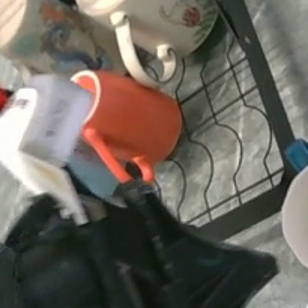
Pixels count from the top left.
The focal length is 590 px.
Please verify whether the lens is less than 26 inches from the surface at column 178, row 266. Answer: yes
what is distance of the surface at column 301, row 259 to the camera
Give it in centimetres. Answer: Close to 38.9 centimetres.
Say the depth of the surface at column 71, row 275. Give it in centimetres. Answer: 30.9 centimetres.
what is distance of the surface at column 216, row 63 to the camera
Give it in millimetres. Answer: Roughly 636 millimetres.
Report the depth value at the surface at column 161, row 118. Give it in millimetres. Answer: Approximately 595 millimetres.
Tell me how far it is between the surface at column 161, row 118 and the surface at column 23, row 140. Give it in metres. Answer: Close to 0.318 metres.
